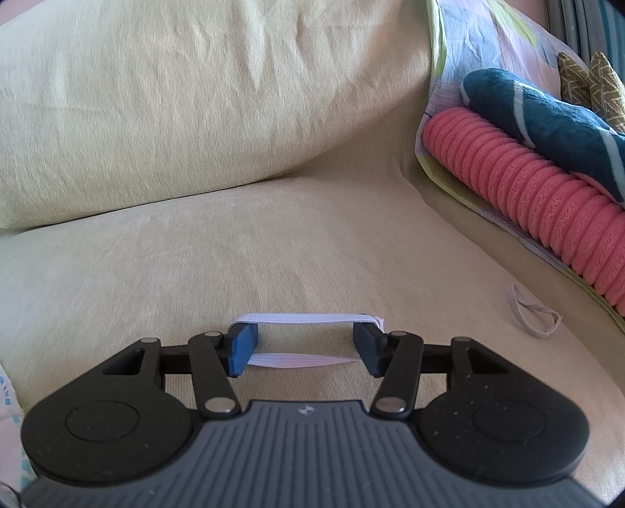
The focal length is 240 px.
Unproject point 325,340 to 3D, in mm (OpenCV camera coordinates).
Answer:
(9, 51, 135)

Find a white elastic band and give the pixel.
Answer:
[305,319]

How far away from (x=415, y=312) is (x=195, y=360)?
0.160 m

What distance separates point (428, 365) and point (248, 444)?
0.238 feet

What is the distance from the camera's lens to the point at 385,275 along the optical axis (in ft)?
0.686

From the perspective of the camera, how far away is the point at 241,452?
0.036m

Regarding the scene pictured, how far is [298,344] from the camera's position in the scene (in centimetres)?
13.4

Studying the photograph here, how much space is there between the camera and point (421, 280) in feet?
0.670

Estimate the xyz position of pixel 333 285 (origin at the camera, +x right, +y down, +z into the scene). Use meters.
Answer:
(0.019, 0.027, 0.198)

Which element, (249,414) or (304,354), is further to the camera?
(304,354)

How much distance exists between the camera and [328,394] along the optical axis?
0.370 ft

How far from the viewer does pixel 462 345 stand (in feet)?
0.245

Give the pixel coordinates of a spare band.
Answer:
(531, 305)

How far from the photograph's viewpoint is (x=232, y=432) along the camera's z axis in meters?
0.042

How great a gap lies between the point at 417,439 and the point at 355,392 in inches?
3.23

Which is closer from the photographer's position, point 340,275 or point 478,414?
point 478,414

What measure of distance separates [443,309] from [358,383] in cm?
10.6

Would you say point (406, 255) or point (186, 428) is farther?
point (406, 255)

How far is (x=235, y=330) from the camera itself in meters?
0.100
